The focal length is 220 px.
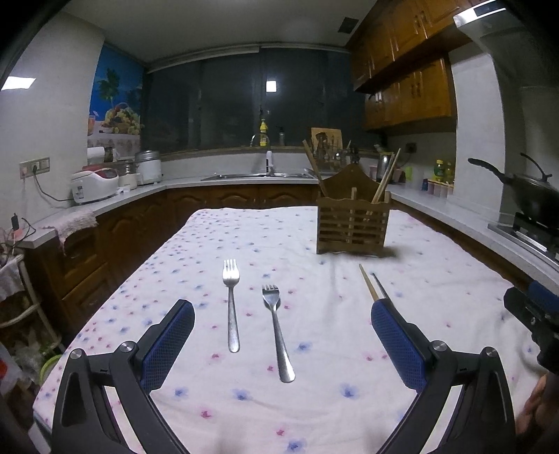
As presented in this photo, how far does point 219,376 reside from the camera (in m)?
0.176

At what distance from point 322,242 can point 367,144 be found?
79.10 inches

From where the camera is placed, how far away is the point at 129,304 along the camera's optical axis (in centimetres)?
26.2

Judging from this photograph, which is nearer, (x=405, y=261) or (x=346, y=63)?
(x=405, y=261)

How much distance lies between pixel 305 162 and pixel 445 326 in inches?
74.02

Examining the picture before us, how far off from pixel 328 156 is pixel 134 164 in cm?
168.3

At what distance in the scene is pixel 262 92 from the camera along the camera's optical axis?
1.813 m

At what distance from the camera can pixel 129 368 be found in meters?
0.049

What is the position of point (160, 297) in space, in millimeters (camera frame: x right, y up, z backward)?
(-188, -91, -289)

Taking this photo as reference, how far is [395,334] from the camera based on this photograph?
7.9cm

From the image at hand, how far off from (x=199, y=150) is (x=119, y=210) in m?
1.201

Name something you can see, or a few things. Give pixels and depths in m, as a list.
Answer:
- flowered cloth [217, 238]: 0.527 m

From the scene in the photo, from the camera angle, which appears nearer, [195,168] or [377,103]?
[377,103]

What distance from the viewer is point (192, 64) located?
163.5 centimetres

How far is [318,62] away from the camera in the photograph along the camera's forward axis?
5.546 ft

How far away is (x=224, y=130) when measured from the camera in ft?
6.330

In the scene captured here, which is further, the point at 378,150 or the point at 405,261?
the point at 378,150

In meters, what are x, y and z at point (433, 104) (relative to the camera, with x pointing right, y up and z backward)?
(0.861, 0.767, -0.816)
